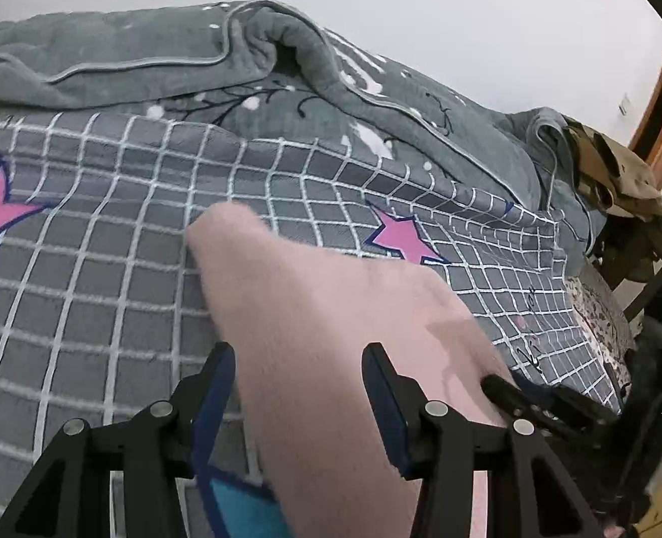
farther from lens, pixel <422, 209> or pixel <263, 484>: pixel <422, 209>
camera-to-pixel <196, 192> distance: 290mm
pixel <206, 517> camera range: 111mm
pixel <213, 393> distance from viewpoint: 85mm
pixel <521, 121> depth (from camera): 665mm
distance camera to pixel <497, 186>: 466mm
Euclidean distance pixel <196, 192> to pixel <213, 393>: 257mm
